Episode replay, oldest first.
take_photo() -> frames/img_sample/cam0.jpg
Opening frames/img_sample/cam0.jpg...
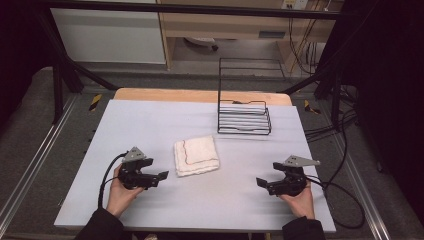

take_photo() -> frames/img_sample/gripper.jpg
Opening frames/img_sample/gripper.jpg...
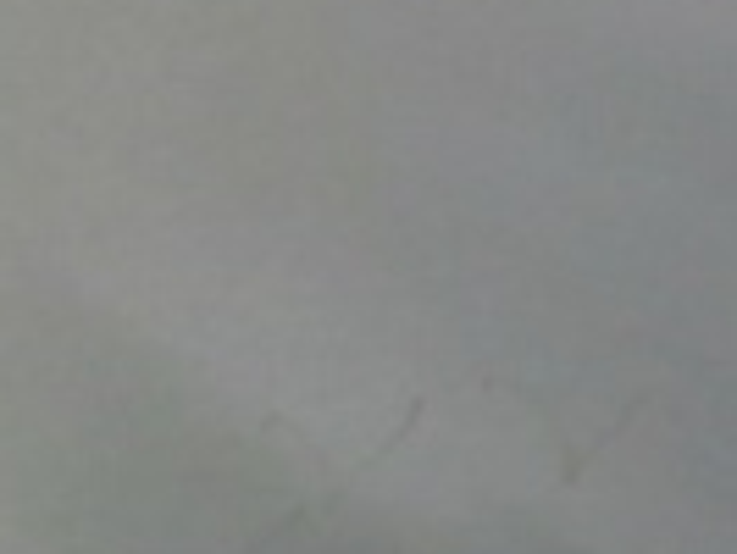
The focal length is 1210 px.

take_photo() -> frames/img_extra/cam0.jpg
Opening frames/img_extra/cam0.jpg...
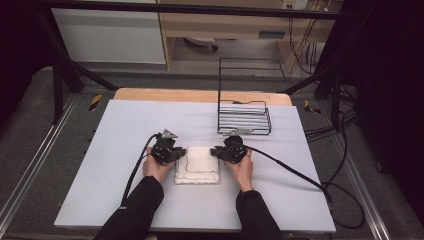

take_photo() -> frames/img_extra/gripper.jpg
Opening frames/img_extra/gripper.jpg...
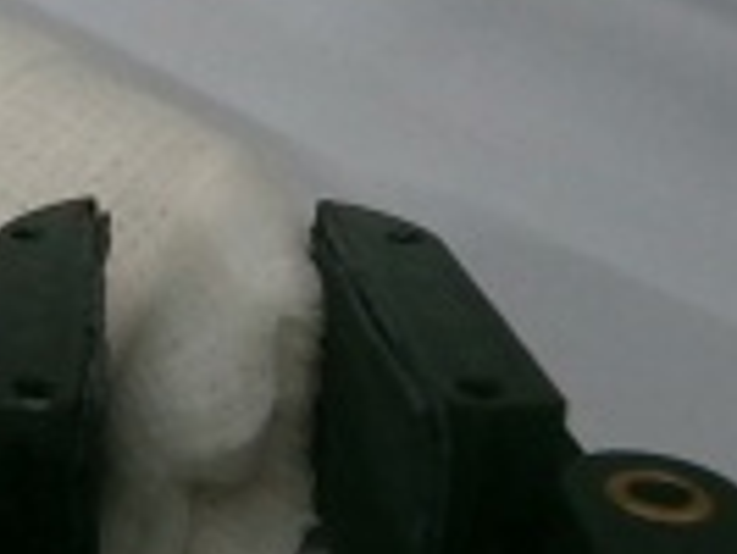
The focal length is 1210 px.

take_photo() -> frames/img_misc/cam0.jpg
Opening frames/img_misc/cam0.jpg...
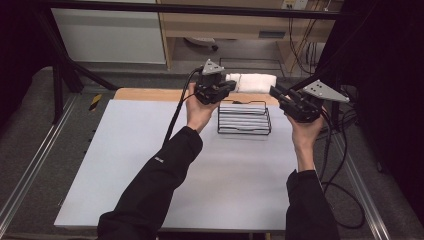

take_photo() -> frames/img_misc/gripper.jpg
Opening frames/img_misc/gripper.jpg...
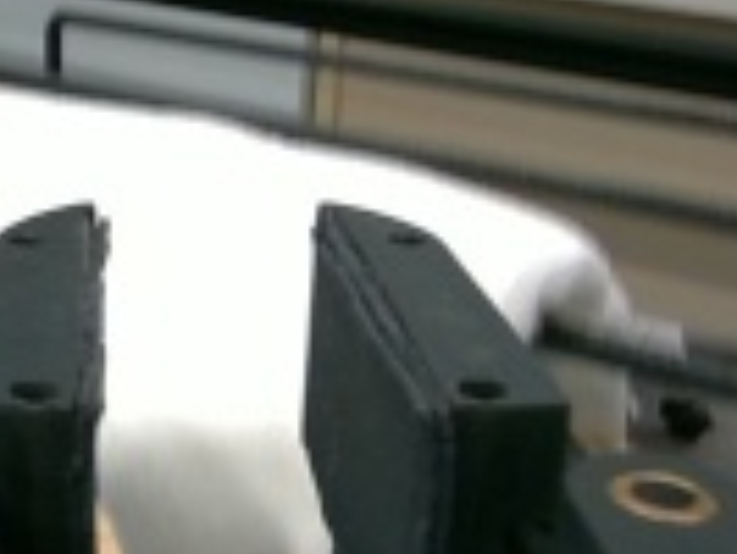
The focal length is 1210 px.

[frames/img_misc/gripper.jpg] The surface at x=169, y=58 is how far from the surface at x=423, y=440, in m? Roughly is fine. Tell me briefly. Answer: About 1.53 meters apart.
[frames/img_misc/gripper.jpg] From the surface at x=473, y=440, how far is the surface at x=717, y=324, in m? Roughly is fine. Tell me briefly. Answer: Around 1.41 meters.
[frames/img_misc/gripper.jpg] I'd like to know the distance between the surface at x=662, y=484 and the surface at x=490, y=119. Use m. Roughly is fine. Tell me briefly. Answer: The distance is about 1.40 meters.
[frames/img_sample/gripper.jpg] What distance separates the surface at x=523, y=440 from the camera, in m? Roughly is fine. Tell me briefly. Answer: Around 0.15 meters.
